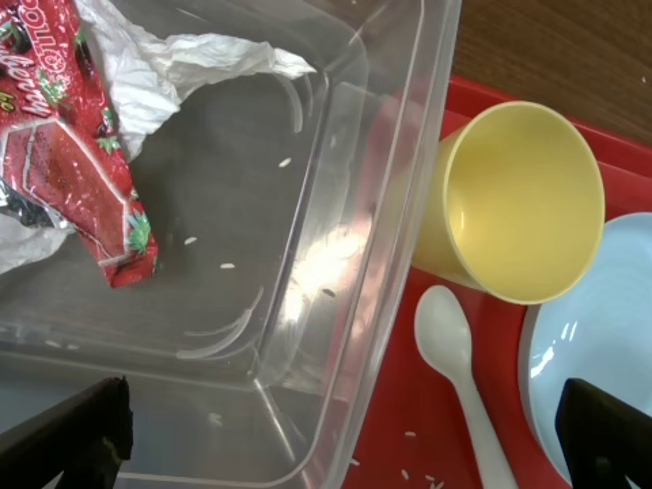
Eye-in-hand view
Operator: Which one is more distant from the lens: the spot at pixel <194, 469> or the crinkled red wrapper at <61, 150>?
Robot: The spot at pixel <194, 469> lies farther out.
Operator: Which is nearest the camera out of the spot at pixel <310, 57> and the crumpled napkin at <184, 61>?
Robot: It looks like the crumpled napkin at <184, 61> is nearer.
Operator: How far back from the lens is the spot at pixel <520, 113>?
Robot: About 18.1 cm from the camera.
Operator: Quick one: the spot at pixel <33, 144> nearer the lens than the spot at pixel <633, 79>? Reply YES or NO.
Robot: YES
Operator: Estimate, in the real 3D scene, the distance from the crinkled red wrapper at <61, 150> to the crumpled napkin at <184, 61>.
Robot: It comes to 5.8 cm.
Operator: Tell me how far into the scene the spot at pixel <447, 106> sits, measured from the camera.
Robot: Around 24.9 cm.
Operator: What distance separates the spot at pixel <310, 57> from the spot at pixel <633, 79>?
Robot: roughly 23.4 cm
Operator: Distance, the spot at pixel <33, 144> to the spot at pixel <520, 113>?
Robot: It's about 19.3 cm.
